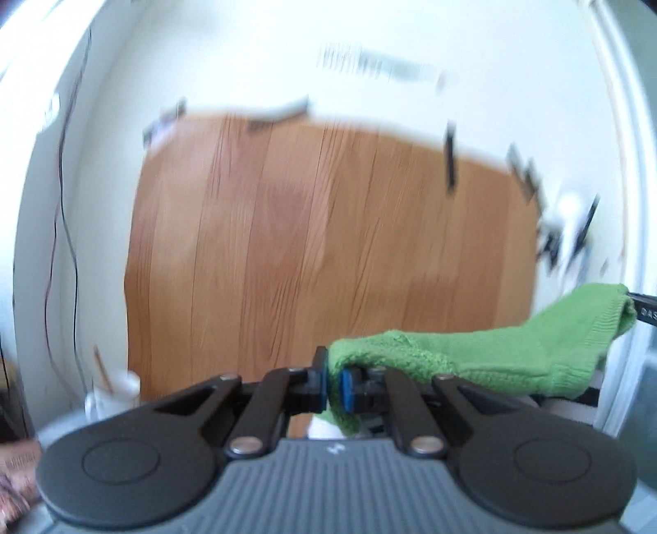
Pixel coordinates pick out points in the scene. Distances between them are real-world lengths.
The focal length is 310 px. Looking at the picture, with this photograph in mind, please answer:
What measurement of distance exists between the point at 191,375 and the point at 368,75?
676 mm

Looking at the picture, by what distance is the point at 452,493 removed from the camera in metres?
0.043

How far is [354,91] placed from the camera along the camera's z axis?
1.617 feet

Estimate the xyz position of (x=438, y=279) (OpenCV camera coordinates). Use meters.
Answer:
(0.194, -0.002, 0.553)

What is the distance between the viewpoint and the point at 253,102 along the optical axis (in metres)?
0.479

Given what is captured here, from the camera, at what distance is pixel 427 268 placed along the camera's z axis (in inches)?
21.62

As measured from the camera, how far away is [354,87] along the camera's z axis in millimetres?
491

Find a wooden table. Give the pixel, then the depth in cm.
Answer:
(308,230), 51.7 cm

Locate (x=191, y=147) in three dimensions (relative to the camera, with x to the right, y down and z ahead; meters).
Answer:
(-0.264, -0.245, 0.477)

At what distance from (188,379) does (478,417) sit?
589mm

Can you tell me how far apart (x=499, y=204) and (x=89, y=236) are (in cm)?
85.0

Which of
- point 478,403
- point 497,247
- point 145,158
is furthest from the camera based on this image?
point 497,247

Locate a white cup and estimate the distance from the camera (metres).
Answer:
(115, 394), 0.419 metres

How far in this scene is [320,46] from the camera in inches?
18.63

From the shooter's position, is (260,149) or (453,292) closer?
(260,149)

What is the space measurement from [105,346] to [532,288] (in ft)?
3.055

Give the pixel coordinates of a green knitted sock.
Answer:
(505,349)

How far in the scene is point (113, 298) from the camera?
0.498m

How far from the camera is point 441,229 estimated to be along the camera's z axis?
1.787 feet

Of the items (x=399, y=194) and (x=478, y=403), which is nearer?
(x=478, y=403)
